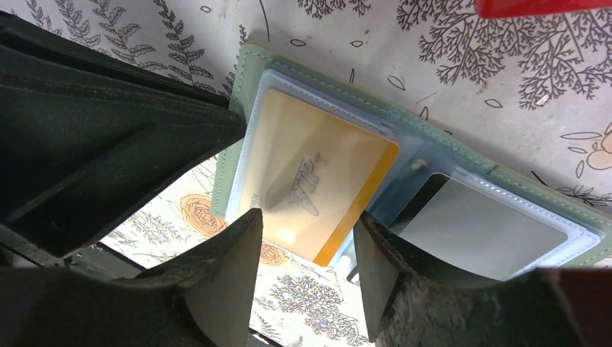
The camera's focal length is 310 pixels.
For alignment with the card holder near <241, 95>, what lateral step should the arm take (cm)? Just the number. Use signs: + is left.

+2.7

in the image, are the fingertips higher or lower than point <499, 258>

higher

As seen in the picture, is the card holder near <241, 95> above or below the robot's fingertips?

above

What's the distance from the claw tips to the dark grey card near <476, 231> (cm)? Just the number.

7.3

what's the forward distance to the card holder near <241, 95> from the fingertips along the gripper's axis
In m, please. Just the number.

0.025

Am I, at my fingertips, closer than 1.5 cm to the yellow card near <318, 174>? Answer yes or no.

no

